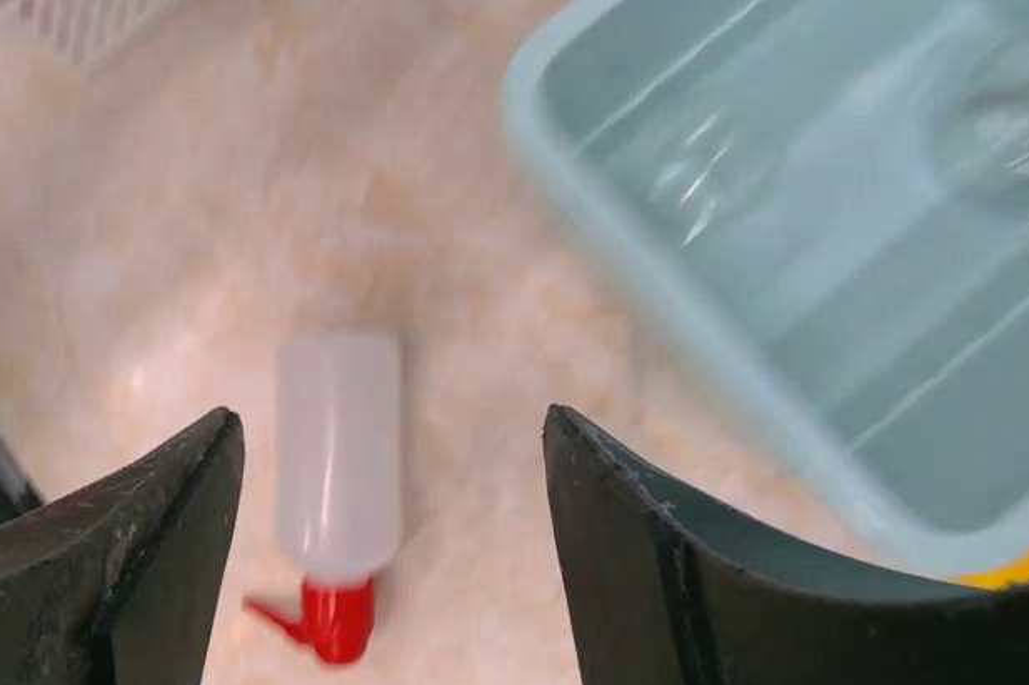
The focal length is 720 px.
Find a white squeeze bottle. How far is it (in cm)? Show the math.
Location: (337, 389)
Endpoints: (313, 651), (356, 332)
Size in pixels = √((356 − 313)² + (651 − 332)²) = 322 px
True size ≈ 14.3 cm
Distance from the camera = focal length × true size / size in pixels = 720 × 14.3 / 322 = 32.0 cm
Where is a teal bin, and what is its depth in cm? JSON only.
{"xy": [888, 305], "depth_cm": 34.9}
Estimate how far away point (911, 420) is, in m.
0.297
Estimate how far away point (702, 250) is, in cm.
36.2
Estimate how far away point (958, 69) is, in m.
0.363
